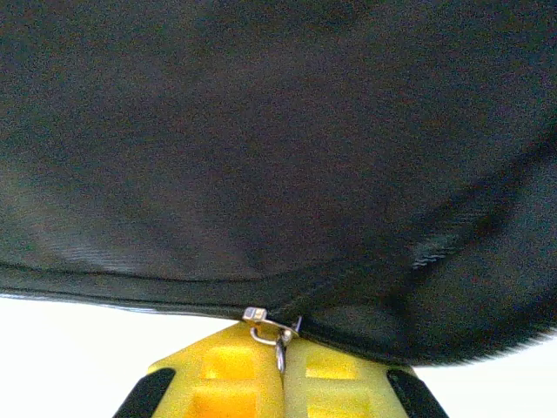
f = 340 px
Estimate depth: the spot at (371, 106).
11.5 cm

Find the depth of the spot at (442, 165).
10.8 cm

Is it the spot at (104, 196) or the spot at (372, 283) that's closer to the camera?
the spot at (372, 283)

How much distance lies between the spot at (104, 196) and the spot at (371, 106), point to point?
10.4 cm

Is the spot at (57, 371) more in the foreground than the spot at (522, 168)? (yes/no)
no

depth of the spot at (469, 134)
10.9 cm

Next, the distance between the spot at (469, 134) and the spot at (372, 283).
6.0 cm

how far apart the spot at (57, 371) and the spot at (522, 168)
25.9 cm

